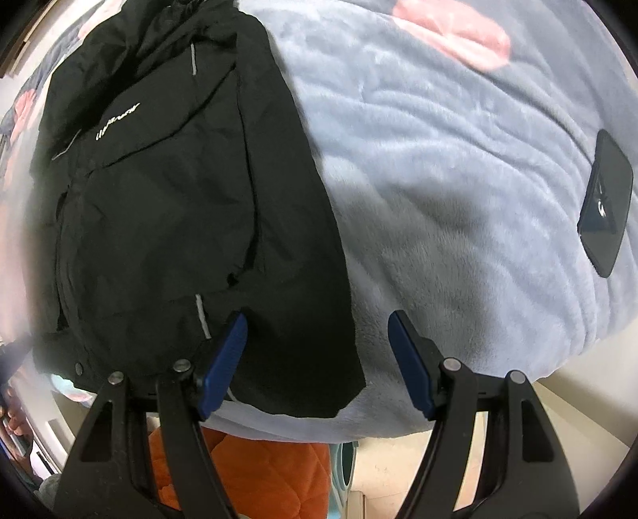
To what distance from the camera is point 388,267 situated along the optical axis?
0.139 meters

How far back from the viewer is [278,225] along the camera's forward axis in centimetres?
13.6

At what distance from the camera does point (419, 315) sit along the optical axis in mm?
133

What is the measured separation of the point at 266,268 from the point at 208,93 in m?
0.155

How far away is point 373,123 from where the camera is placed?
0.148 meters

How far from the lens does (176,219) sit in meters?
0.146

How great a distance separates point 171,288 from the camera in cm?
14.3

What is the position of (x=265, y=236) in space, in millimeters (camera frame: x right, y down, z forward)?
(-29, -11, 138)

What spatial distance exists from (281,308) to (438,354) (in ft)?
0.267

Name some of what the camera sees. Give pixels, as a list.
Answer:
- black phone (606, 204)
- orange quilted cloth (255, 471)

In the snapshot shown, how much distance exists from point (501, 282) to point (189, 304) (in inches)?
7.86

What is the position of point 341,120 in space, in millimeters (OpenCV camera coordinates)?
(19, -96, 153)

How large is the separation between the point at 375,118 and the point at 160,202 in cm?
16.4

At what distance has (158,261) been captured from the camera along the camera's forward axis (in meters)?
0.146

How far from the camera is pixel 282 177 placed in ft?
0.461
